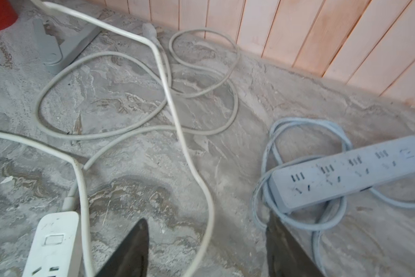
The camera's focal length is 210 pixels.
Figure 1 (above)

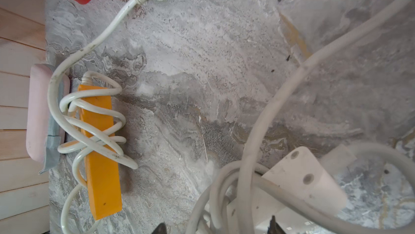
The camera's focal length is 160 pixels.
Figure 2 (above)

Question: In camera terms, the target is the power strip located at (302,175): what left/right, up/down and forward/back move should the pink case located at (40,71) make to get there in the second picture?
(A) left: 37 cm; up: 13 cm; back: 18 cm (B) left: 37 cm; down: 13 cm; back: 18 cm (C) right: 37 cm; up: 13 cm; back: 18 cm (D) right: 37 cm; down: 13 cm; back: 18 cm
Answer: D

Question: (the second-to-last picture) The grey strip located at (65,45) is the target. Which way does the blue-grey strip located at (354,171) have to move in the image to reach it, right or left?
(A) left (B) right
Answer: A

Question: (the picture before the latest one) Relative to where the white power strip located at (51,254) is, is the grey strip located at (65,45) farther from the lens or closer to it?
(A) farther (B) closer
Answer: A

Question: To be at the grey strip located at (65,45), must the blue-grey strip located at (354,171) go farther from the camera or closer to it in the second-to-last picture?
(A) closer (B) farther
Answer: B

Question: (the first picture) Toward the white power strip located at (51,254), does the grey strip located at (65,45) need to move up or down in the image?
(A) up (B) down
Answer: B

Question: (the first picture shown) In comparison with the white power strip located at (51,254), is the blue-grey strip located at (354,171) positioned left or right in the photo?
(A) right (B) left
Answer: A

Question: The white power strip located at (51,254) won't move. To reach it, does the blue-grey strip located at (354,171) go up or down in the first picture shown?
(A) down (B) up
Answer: A

